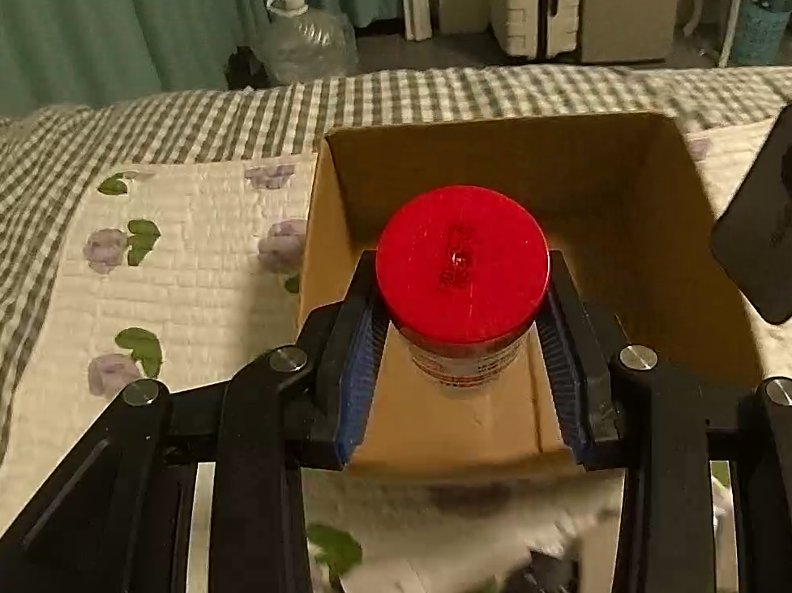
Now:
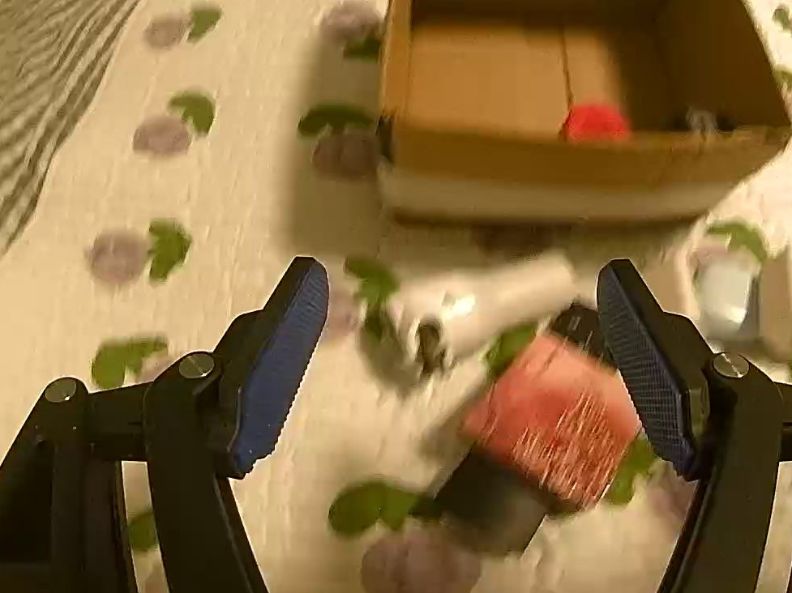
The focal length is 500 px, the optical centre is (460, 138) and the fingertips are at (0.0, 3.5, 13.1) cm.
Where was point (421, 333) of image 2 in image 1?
out of view
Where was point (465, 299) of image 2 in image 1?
[415, 583]
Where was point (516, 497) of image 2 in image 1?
out of view
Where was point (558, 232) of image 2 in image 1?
[513, 488]
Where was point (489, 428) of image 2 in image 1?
out of view
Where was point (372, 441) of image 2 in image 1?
out of view
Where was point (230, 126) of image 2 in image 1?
[178, 371]
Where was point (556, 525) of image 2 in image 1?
out of view
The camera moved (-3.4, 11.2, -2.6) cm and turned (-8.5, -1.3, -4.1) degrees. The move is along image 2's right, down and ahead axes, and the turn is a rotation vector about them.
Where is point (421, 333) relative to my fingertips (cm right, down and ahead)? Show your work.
Same point in image 1: out of view, so can't triangulate
Estimated depth ~ 21.1 cm
Right of the camera ~ -1.8 cm
Down from the camera ~ 8.7 cm
Offset = (right, down, depth) - fingertips = (-1.8, 8.7, 21.1) - (0.0, 3.5, 13.1) = (-1.8, 5.2, 8.0) cm
Between the fingers? no
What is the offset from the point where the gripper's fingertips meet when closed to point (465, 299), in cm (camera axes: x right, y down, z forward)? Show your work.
Same point in image 1: (415, 583)
Lens distortion: too large to triangulate
Estimated depth ~ 22.5 cm
Right of the camera ~ 0.2 cm
Down from the camera ~ 7.5 cm
Offset = (right, down, depth) - fingertips = (0.2, 7.5, 22.5) - (0.0, 3.5, 13.1) = (0.2, 4.0, 9.4) cm
Between the fingers? no
